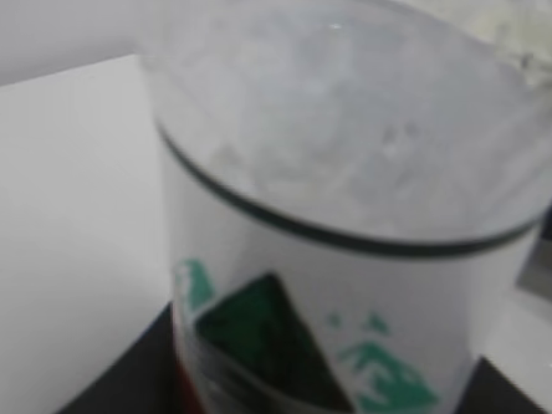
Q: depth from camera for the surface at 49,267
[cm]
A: The depth is 22.4 centimeters.
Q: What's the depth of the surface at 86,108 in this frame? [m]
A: About 0.327 meters from the camera.
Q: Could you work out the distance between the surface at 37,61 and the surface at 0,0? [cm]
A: Estimated: 4.2 centimeters.
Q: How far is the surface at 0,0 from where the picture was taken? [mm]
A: Depth: 323 millimeters.
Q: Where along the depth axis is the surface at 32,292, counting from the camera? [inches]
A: Roughly 8.4 inches from the viewpoint.
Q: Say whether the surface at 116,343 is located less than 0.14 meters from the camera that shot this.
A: No.
